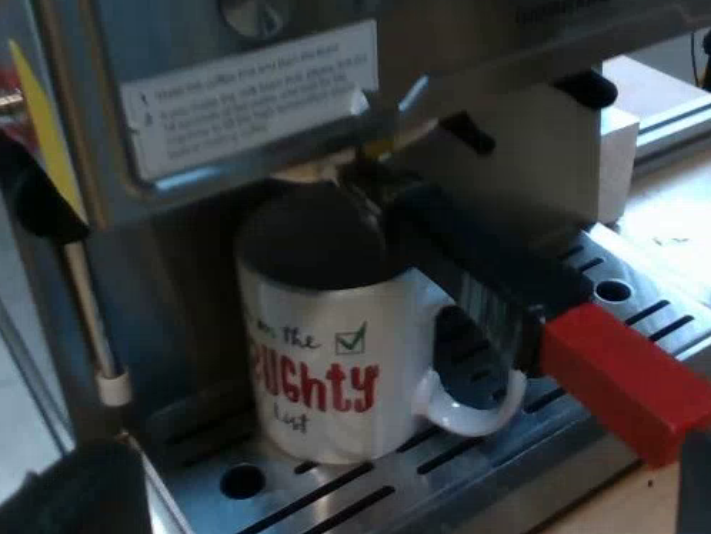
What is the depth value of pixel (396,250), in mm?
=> 275 mm
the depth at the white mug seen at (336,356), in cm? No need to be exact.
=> 33 cm
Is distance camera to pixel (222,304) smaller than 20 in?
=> yes
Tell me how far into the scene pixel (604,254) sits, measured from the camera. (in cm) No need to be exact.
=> 48 cm
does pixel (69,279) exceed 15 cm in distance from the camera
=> yes
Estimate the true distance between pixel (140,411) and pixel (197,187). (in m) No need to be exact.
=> 0.19 m
